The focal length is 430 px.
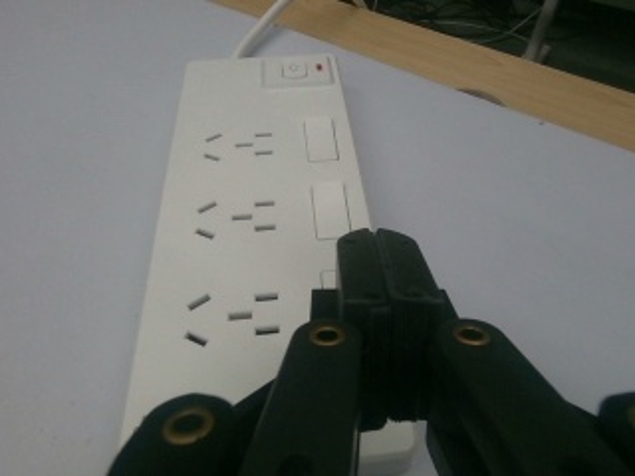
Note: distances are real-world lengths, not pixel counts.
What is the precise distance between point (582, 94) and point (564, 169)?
109 mm

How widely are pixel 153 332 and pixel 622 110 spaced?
317 millimetres

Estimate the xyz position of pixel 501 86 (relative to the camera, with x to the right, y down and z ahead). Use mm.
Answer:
(129, -107, 299)

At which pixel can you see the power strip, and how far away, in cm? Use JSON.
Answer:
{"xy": [245, 213], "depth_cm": 17.4}

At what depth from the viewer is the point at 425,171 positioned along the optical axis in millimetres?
224

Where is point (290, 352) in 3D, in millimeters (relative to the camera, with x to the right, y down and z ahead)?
(-4, 18, 68)

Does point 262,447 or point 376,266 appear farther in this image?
point 376,266

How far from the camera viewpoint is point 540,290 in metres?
0.179

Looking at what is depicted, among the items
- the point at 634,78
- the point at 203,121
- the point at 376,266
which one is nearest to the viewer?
the point at 376,266

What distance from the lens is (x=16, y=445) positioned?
0.144 m

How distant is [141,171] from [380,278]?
17.9 centimetres

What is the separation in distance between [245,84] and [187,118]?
0.123ft

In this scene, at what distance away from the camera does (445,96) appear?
0.265 m

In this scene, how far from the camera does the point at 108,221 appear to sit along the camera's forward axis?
0.205 m

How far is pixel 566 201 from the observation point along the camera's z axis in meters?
0.211

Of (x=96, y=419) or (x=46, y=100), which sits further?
(x=46, y=100)

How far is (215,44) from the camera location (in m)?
0.304

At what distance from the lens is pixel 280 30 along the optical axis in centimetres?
31.0
